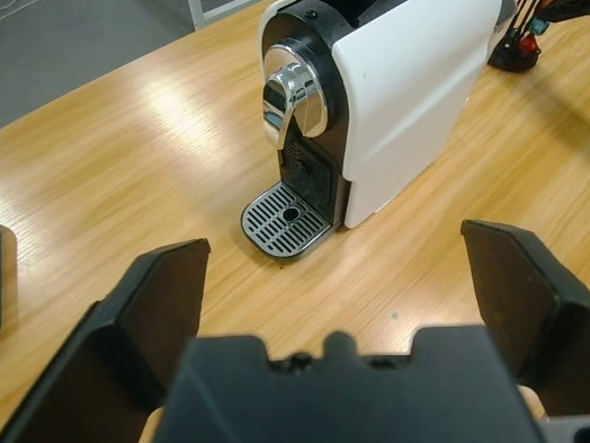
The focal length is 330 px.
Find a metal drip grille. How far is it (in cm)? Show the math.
Position in the image: (278, 220)
Edges: (259, 247), (303, 202)
Apparent span = sqrt((303 - 259)^2 + (247 - 202)^2) = 63 px
Real span ≈ 7.2 cm
Distance = focal length * real span / apparent span = 330 * 7.2 / 63 = 37.7 cm
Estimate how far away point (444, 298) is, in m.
0.368
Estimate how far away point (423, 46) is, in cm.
23.8
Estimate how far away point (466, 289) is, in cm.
37.5
